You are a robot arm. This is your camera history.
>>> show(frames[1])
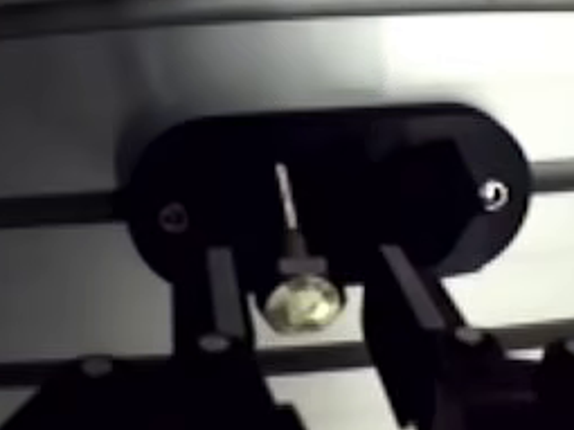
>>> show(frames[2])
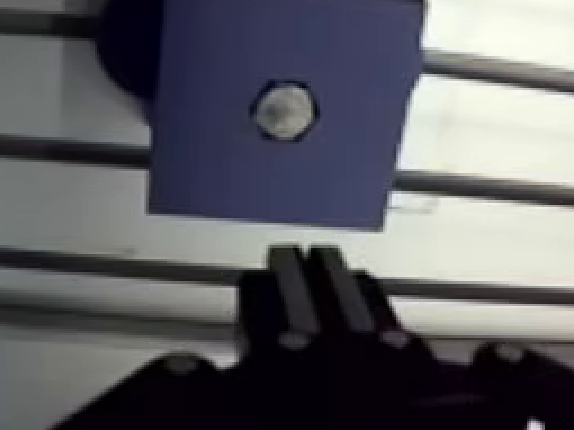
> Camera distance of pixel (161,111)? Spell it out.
twenty-four centimetres
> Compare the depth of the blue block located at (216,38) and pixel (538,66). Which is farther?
pixel (538,66)
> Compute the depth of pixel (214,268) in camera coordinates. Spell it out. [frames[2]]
thirty-six centimetres
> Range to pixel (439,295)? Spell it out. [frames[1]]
sixteen centimetres
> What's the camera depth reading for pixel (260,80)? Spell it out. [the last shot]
twenty-four centimetres
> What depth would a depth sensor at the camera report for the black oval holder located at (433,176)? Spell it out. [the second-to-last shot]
twenty centimetres
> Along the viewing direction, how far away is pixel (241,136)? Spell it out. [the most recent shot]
twenty-five centimetres
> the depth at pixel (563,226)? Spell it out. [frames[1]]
twenty-four centimetres
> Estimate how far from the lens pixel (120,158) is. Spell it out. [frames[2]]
thirty-three centimetres
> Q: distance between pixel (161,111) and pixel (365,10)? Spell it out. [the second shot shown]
seven centimetres
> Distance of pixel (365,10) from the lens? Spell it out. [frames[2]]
twenty-four centimetres
